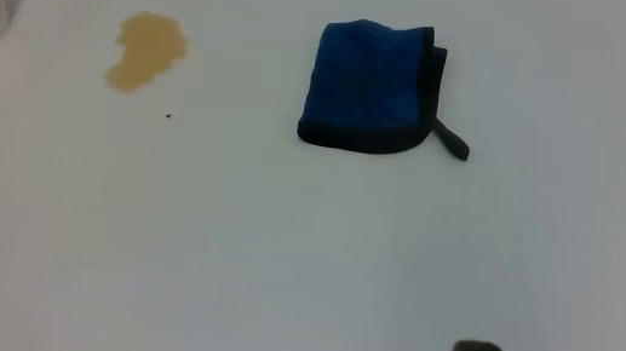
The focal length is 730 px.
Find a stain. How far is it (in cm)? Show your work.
Location: (145, 50)
Endpoints: (106, 74), (177, 22)
Size in the image = sqrt((177 - 106)^2 + (74 - 22)^2) = 88 px
Real size: about 7.9 cm
Depth = focal length * real size / size in the image = 730 * 7.9 / 88 = 65.5 cm
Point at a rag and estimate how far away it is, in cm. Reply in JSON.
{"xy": [369, 88], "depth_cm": 58.5}
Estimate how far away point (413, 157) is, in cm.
57.1
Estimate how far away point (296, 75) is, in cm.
61.8
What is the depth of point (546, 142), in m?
0.577
